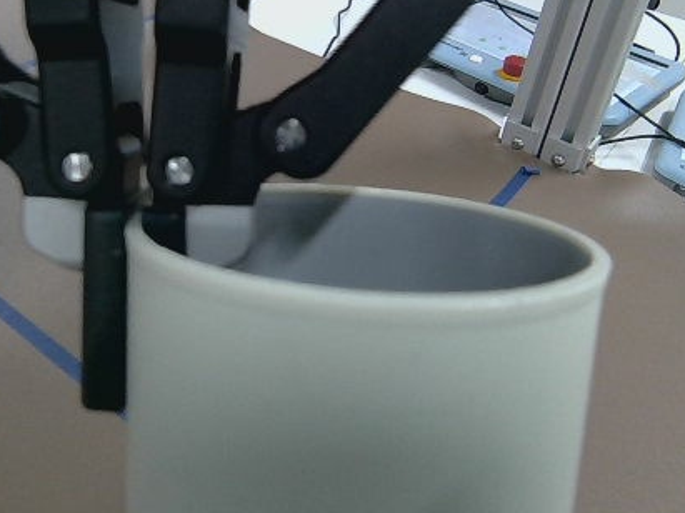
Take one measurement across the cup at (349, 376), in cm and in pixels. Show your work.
Actual span ≈ 7.7 cm
Opposite edges: (129, 374), (590, 379)
Span in pixels = √((590 - 129)² + (379 - 374)²) = 461 px
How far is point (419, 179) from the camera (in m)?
0.577
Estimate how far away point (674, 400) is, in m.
0.417
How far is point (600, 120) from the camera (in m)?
0.566
